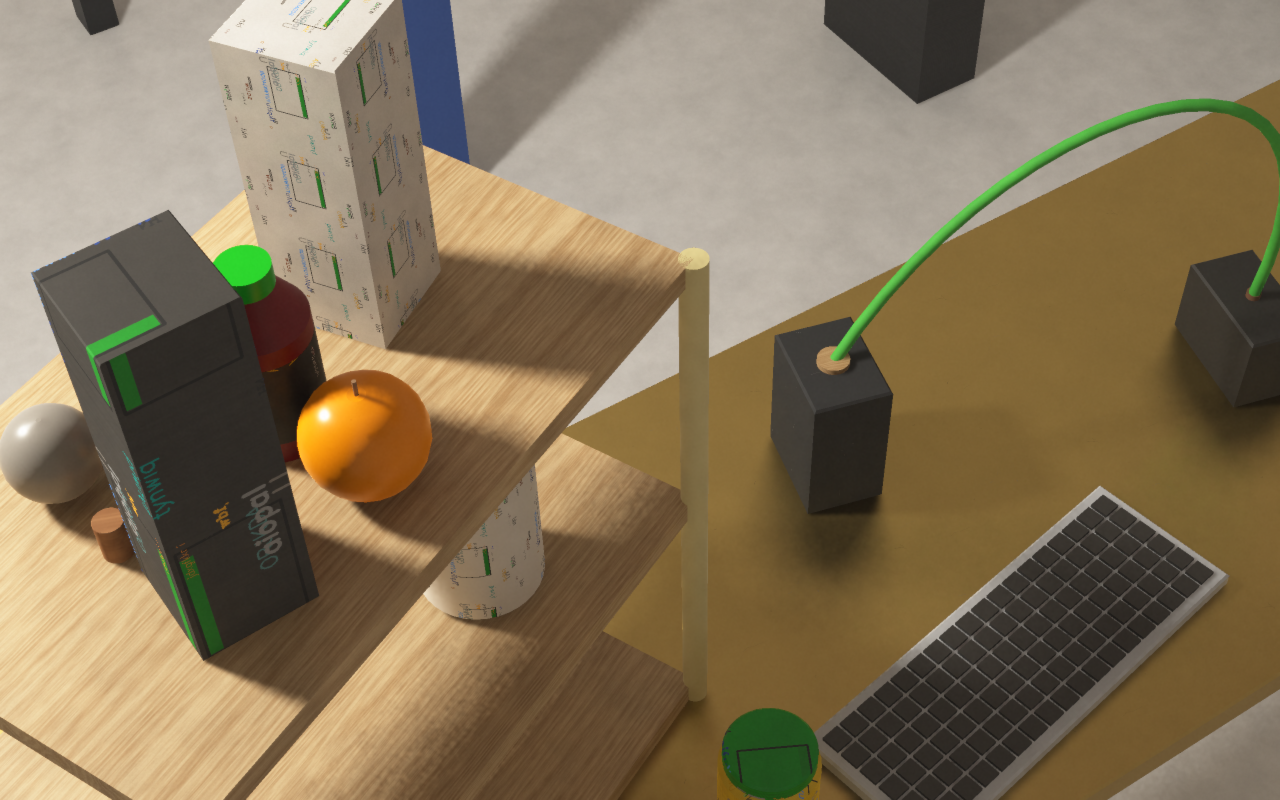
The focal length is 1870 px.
Input: Guess how far the cylinder at (112, 535) is from the lens.
Output: About 0.95 m.
Input: Is the distance from the camera to the ball at (49, 454) smaller than the distance from the camera to the surface at (1011, 69)? (yes/no)
Output: Yes.
Input: The surface at (1141, 528) — depth?
Output: About 1.53 m.
Input: Please tell me the depth of the keyboard at (1020, 660) as seen from the camera.
Output: About 1.45 m.
Input: What distance separates the surface at (967, 700) from the camera?
Output: About 1.43 m.
Input: Where along the depth axis is the box at (332, 156), counting from the camera?
Output: About 0.96 m.
